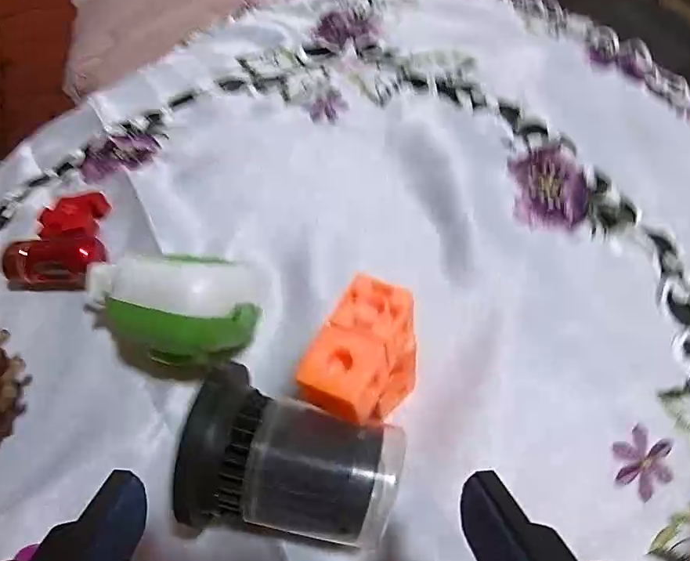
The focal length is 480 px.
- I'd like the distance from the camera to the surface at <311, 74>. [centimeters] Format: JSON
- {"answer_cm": 33.1}
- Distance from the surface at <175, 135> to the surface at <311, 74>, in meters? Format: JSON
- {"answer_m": 0.108}
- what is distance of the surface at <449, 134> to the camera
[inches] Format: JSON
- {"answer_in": 10.9}
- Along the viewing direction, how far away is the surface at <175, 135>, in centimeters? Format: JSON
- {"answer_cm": 30.8}
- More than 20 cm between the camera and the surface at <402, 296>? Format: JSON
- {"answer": false}
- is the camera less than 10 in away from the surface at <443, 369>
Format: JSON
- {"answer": true}
